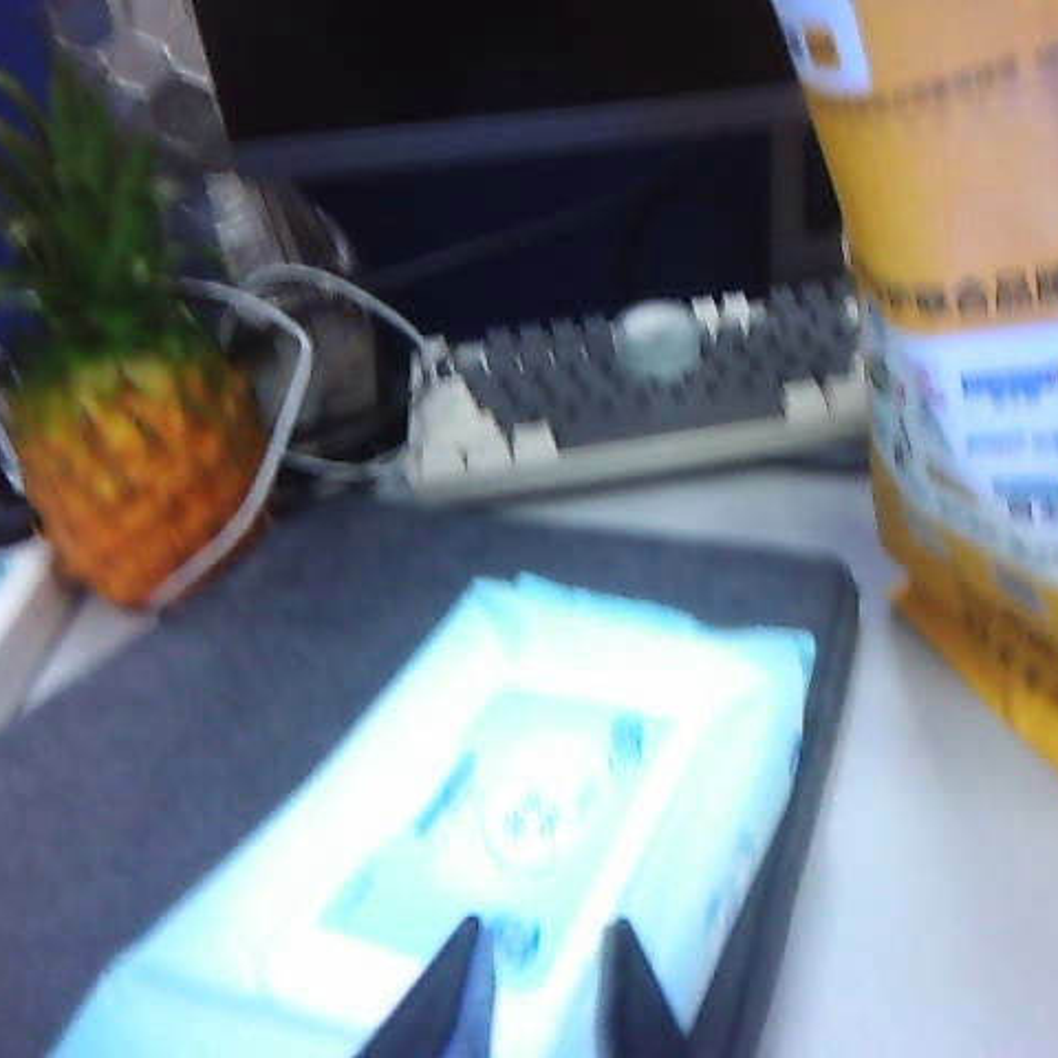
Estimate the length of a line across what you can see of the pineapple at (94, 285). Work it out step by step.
Actual span ≈ 18.9 cm
Endpoints: (46, 113), (174, 567)
Span in pixels = √((174 - 46)² + (567 - 113)²) = 472 px
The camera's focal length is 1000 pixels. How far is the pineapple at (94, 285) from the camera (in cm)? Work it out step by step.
Depth = focal length · actual span / span in pixels = 1000 · 18.9 / 472 = 40.0 cm
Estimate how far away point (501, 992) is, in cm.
21.3
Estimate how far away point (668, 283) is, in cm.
65.2
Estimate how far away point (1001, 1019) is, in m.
0.264
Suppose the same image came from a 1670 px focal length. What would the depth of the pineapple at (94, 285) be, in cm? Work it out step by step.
Depth = focal length · actual span / span in pixels = 1670 · 18.9 / 472 = 66.9 cm
